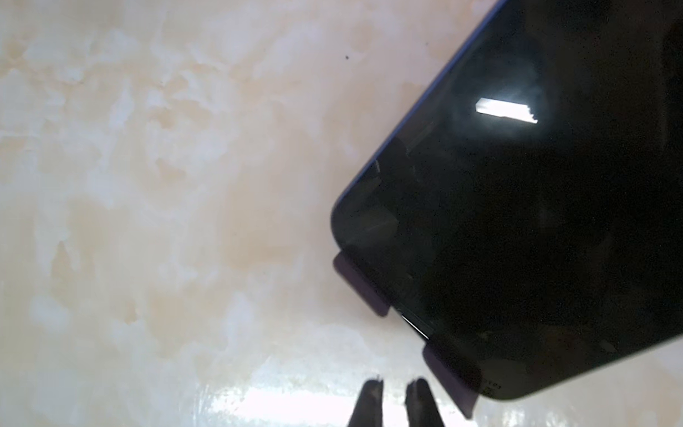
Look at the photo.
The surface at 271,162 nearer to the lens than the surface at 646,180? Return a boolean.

False

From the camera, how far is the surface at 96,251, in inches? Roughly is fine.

6 inches.

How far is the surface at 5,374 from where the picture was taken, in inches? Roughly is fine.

7 inches.

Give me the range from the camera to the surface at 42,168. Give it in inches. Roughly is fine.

6 inches.

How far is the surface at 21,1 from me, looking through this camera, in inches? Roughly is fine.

6 inches.

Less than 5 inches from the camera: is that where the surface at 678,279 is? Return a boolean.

True

